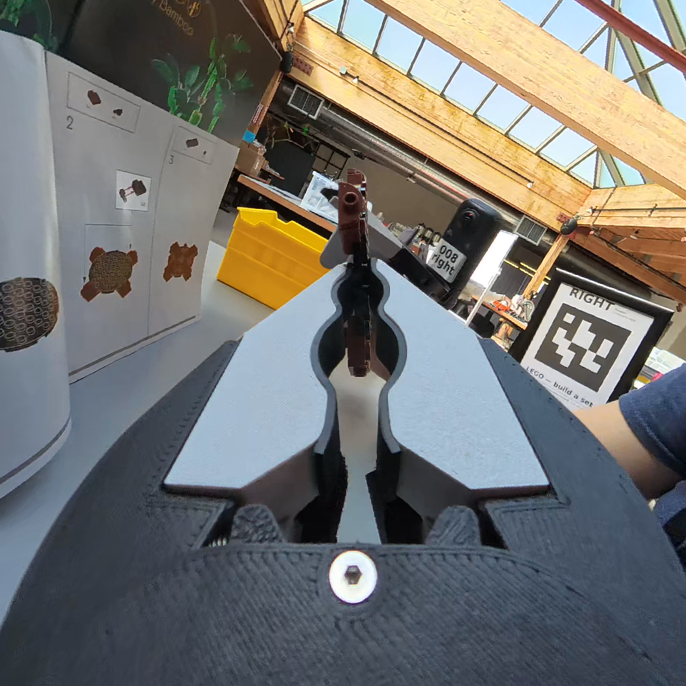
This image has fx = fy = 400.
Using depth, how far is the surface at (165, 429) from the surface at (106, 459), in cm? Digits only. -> 1.0
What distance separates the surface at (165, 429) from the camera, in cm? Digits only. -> 7.9
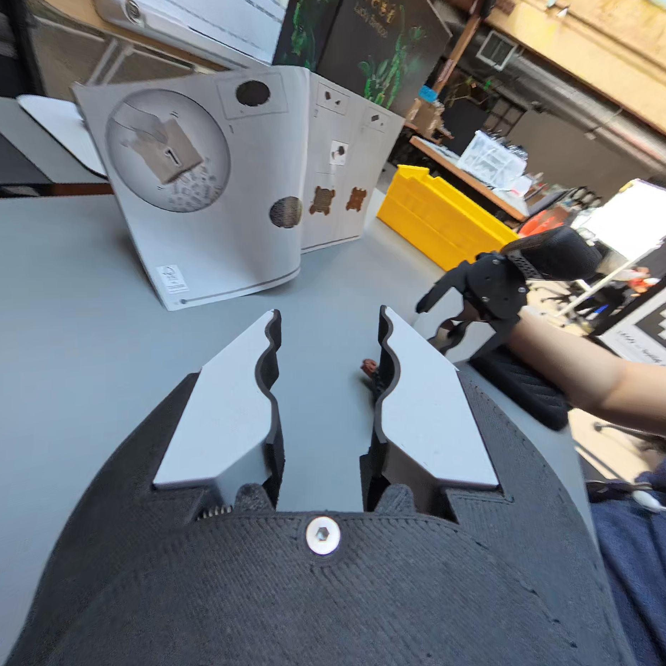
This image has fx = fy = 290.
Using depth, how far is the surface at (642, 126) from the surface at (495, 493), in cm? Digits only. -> 778.5
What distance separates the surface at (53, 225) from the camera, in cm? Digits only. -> 22.7
